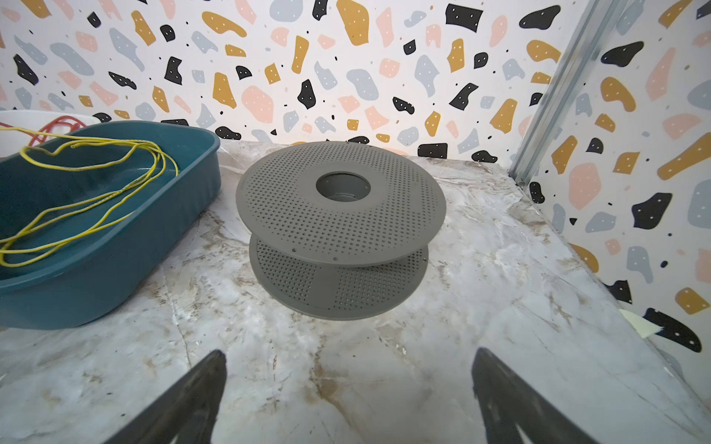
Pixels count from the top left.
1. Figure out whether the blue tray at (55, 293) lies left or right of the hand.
Left.
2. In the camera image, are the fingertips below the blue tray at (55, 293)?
Yes.
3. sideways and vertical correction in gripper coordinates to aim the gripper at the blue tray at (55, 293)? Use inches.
7.5 inches left, then 1.0 inches down.
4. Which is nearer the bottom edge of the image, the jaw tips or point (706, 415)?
Point (706, 415).
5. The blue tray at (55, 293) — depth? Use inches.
Approx. 6.4 inches.
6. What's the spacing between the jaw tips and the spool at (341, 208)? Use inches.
Approx. 5.4 inches.
